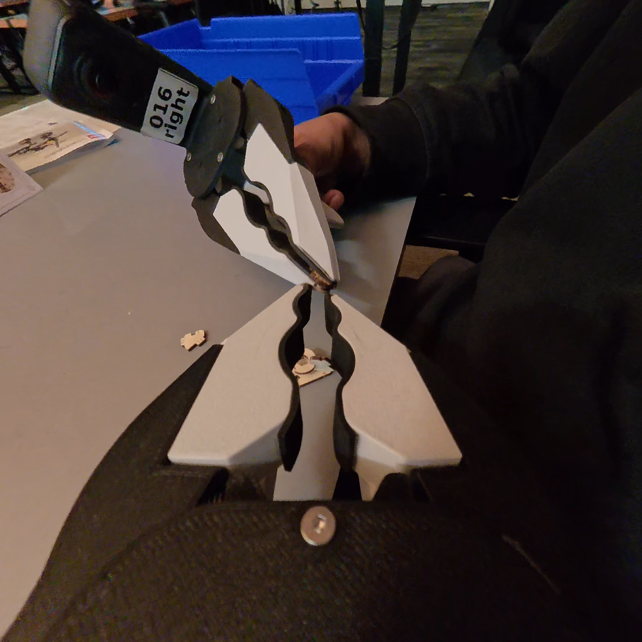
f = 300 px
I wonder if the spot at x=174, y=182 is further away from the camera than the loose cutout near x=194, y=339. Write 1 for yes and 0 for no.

1

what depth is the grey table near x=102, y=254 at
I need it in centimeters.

28.6 centimeters

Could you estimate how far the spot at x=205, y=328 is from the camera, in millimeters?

221 millimeters

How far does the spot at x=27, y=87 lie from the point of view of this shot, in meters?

3.145 meters

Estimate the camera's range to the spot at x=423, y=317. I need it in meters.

0.218 meters

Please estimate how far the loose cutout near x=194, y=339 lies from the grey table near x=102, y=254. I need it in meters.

0.158 meters

